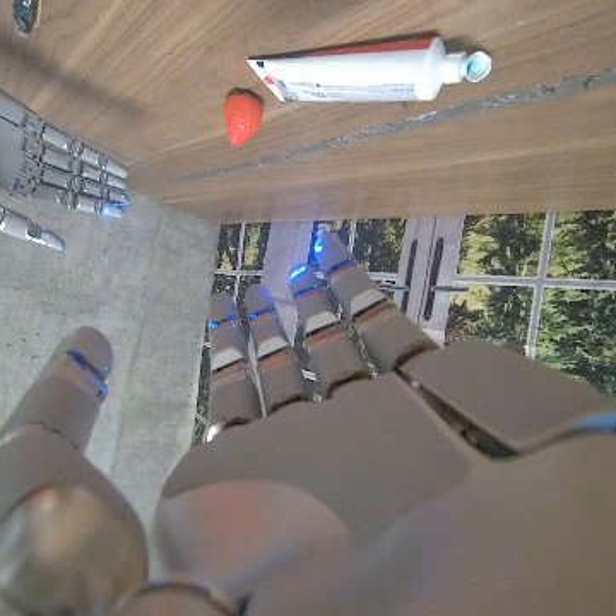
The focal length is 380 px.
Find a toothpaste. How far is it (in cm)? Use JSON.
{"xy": [363, 74], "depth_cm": 29.4}
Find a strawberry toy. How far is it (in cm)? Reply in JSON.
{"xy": [238, 117], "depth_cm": 39.8}
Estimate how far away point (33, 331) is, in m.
0.841
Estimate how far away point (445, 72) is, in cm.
27.2
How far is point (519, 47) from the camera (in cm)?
26.9
